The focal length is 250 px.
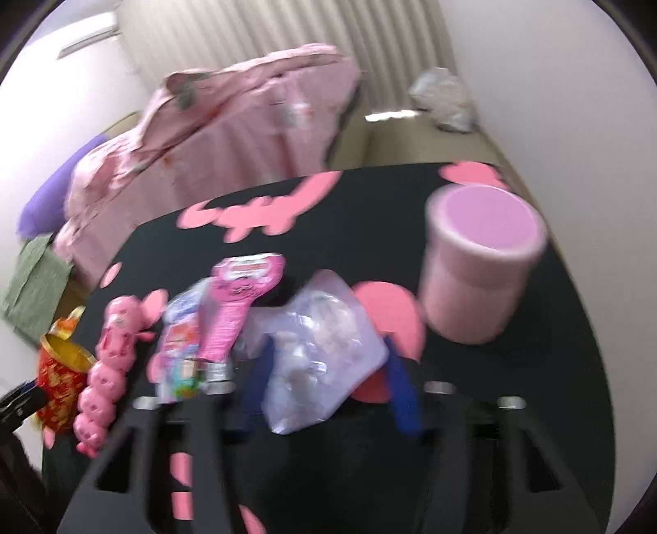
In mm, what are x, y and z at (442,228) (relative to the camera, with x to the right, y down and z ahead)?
(42, -18, 87)

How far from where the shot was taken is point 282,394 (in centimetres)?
11.6

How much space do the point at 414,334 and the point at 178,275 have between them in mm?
211

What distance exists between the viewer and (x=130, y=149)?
0.374 m

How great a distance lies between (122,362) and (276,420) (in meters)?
0.138

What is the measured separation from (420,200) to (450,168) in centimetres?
7.2

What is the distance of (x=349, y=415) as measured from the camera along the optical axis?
0.361 ft

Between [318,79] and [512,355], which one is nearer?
[512,355]

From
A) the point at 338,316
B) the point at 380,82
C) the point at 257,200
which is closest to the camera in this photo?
the point at 338,316

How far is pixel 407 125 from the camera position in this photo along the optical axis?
1.495 metres

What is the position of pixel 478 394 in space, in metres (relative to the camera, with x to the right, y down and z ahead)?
(0.073, 0.058, 0.099)

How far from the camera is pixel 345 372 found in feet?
0.387

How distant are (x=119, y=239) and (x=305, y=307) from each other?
88.9 centimetres

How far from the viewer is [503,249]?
0.244 feet

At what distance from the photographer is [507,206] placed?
86 mm

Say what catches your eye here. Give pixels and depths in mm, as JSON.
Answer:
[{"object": "wrapper", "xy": [325, 349], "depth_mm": 128}]

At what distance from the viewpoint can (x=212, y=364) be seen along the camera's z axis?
0.412 ft

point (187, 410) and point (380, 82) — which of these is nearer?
point (187, 410)
